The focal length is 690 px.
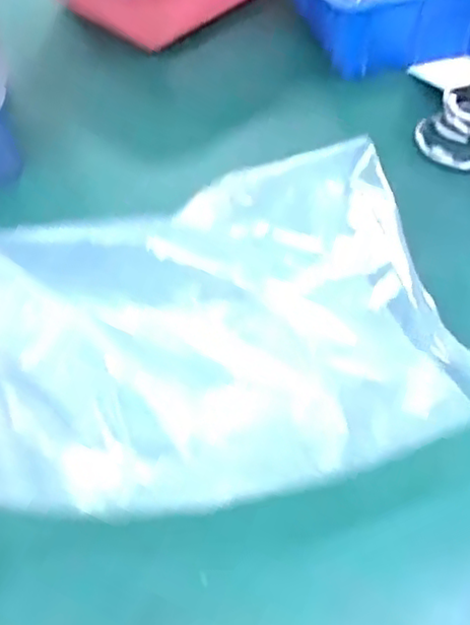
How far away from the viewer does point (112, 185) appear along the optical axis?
56.2cm

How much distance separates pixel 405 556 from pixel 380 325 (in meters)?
0.114

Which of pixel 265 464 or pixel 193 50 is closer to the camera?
pixel 265 464

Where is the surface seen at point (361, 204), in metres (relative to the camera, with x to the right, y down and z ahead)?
(0.060, -0.052, 0.324)

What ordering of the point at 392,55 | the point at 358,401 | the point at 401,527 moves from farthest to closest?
the point at 392,55, the point at 401,527, the point at 358,401

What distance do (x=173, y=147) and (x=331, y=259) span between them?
28.8 cm

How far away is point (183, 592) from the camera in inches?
12.90

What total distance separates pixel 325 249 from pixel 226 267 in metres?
0.047

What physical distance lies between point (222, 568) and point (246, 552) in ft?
0.044

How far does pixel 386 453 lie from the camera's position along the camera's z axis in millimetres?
301

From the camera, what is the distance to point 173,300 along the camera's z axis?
12.75 inches

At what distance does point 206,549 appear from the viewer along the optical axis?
338 mm

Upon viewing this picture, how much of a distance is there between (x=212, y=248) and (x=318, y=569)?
0.162 metres

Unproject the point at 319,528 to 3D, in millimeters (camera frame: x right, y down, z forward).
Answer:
(41, 106, 340)

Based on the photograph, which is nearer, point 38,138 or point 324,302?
point 324,302

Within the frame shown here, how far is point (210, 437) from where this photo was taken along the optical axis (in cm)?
30.7

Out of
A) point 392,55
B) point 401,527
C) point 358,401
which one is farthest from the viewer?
point 392,55

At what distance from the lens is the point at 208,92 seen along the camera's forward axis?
58.7 centimetres

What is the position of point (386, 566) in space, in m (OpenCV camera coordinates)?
(0.072, 0.121, 0.329)

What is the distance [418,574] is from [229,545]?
0.297 ft

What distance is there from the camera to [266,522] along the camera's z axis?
34.3 cm

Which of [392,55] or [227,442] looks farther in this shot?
[392,55]

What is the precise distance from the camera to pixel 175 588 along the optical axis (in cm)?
32.8
